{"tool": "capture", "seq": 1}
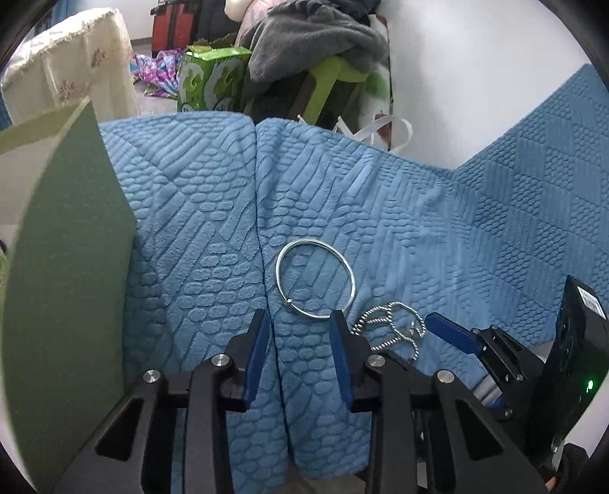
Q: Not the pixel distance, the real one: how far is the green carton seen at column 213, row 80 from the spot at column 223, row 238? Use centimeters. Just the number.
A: 59.1
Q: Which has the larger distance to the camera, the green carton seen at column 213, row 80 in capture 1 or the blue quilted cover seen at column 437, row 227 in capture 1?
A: green carton
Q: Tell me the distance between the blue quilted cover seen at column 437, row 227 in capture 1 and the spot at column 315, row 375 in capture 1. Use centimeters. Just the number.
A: 25.7
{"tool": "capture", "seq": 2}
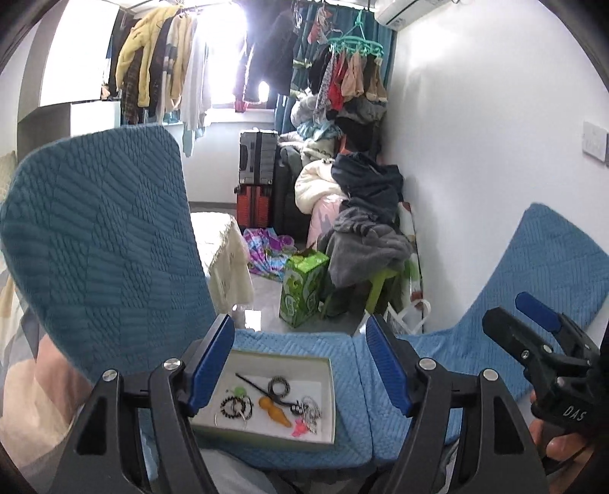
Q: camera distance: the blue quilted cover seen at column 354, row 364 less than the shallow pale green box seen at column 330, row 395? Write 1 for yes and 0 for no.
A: 0
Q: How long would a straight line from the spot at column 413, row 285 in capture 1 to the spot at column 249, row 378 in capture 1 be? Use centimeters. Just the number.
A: 19.8
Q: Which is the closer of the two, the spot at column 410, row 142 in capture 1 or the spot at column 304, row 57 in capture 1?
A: spot at column 304, row 57 in capture 1
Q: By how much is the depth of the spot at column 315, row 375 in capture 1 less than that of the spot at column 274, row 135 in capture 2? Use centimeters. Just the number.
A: 134.1
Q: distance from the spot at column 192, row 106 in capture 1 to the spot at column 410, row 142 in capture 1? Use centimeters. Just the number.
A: 63.8
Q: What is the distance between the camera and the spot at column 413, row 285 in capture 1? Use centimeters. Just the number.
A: 21.9
